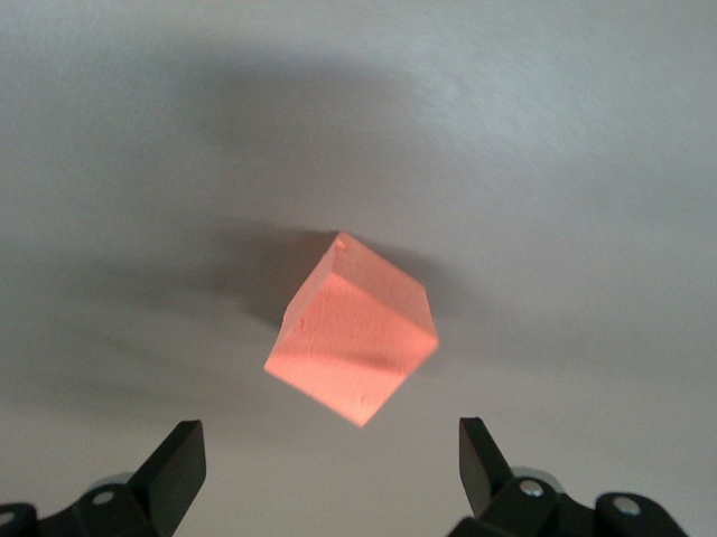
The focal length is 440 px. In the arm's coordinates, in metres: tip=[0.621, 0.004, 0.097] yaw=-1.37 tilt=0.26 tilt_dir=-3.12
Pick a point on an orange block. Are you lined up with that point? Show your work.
Orange block: at (356, 332)
Going straight down, the gripper lands at: (339, 376)
Gap right in the picture: about 0.008 m
Gap up in the picture: about 0.021 m
Picture right, in the arm's axes = (cos(yaw), sin(yaw)) = (cos(-1.37), sin(-1.37)) = (0.199, -0.980)
Picture up, in the arm's axes = (-sin(yaw), cos(yaw)) = (0.980, 0.199)
Move = gap right * picture right + gap up * picture up = 0.008 * (0.199, -0.980) + 0.021 * (0.980, 0.199) = (0.022, -0.004) m
Goal = tip + move = (0.621, 0.004) + (0.022, -0.004) = (0.643, 0.000) m
Length of the move = sqrt(0.022^2 + (-0.004)^2) = 0.022 m
Lined up (within 0.02 m)? 0.022 >= 0.02, so no
